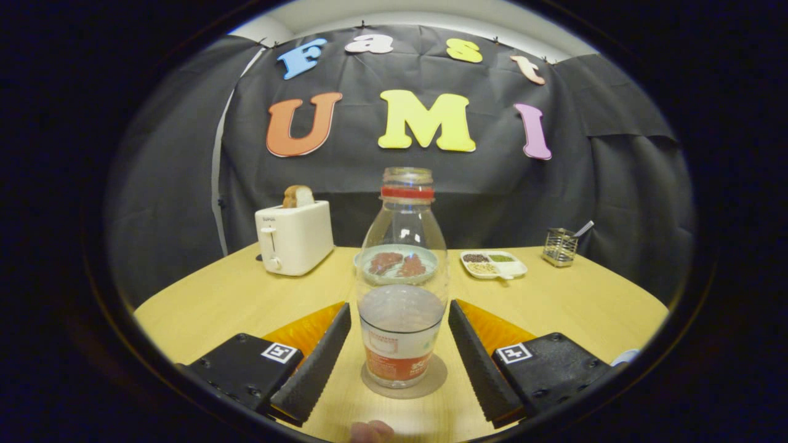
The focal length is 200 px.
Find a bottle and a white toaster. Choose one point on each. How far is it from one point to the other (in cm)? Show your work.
Bottle: at (403, 257), depth: about 11.0 cm
White toaster: at (293, 228), depth: about 37.0 cm
Difference across the image: about 21.6 cm
Depth difference = 37.0 - 11.0 = 26.0 cm
Straight-line distance = sqrt(difference across the image^2 + depth difference^2) = sqrt(21.6^2 + 26.0^2) = 33.8 cm
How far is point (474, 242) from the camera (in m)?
0.70
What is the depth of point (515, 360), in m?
0.06
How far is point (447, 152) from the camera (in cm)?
62.4
